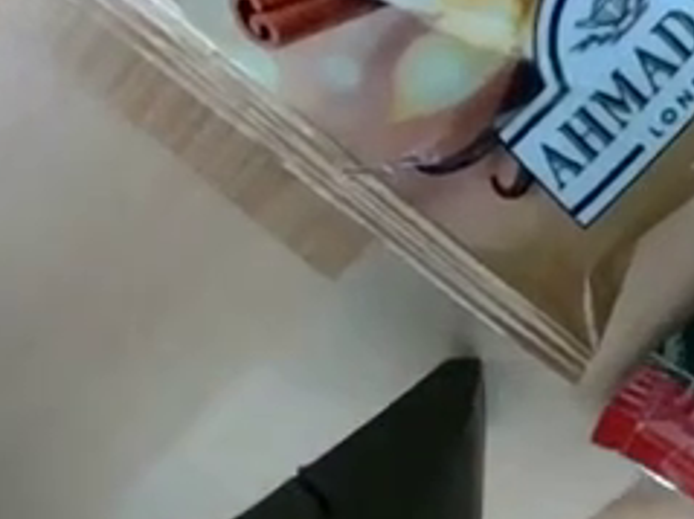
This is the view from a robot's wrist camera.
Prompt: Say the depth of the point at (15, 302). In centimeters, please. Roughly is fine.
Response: 9 centimeters

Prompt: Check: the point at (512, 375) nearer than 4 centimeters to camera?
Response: no

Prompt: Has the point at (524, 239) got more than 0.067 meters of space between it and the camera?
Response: yes

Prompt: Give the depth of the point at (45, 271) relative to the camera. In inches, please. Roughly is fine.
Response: 4 inches

